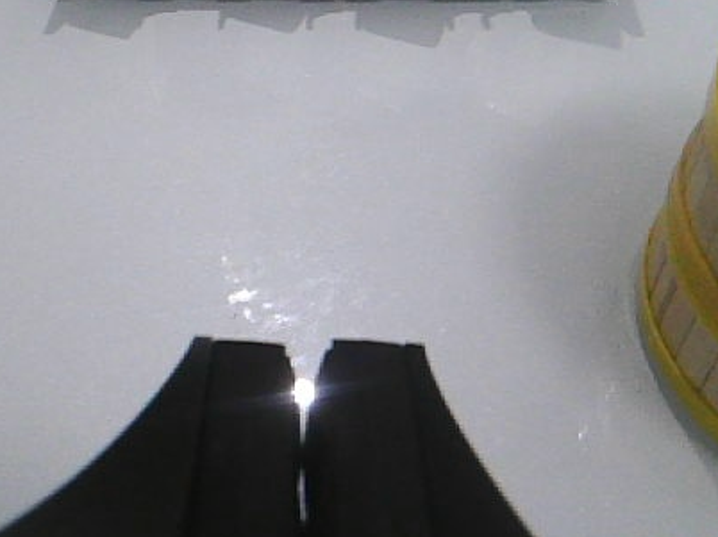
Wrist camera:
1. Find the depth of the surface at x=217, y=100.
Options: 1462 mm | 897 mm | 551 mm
551 mm
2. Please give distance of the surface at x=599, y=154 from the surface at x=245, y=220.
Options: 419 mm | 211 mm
211 mm
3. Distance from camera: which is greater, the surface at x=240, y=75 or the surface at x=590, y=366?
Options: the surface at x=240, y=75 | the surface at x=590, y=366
the surface at x=240, y=75
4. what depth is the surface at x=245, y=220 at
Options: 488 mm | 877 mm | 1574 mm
488 mm
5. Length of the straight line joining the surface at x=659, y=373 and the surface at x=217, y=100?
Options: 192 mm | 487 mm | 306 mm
306 mm
